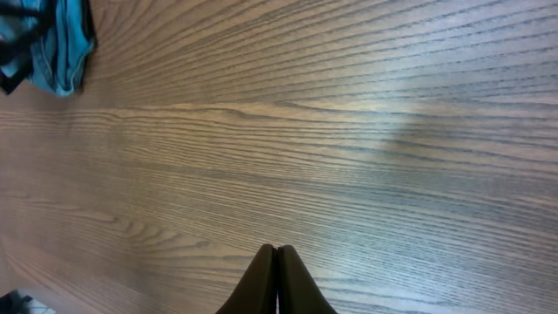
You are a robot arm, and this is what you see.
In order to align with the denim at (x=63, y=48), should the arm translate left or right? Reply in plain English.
With respect to the fingers, the denim at (x=63, y=48) is located on the left.
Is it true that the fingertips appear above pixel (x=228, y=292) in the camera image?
Yes.
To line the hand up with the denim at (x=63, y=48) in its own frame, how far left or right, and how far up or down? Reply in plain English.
To line the gripper up with the denim at (x=63, y=48) in its own frame, it should move 11.2 inches left and 1.8 inches up.
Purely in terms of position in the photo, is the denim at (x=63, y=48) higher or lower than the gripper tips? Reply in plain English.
The denim at (x=63, y=48) is higher in the photo.
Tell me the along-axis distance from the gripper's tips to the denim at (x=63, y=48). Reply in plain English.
To be level with the denim at (x=63, y=48), the gripper must still advance 12.7 inches.
